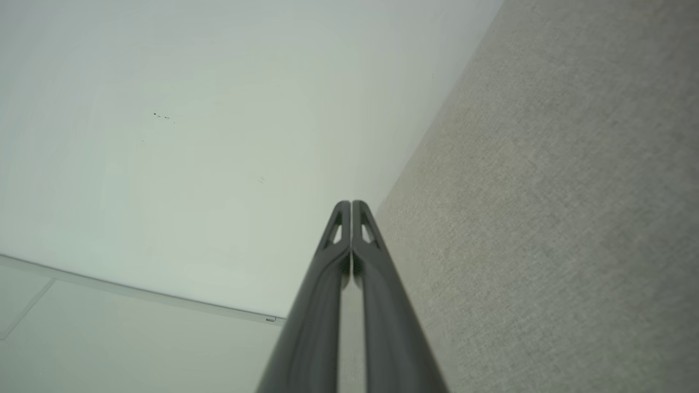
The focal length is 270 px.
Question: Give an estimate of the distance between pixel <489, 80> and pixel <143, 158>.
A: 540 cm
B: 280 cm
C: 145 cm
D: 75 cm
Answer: D

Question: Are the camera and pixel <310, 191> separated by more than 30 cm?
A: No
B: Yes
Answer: B

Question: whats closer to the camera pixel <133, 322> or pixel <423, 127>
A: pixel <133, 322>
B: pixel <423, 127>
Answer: B

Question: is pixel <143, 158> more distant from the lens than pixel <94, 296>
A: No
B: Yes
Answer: A

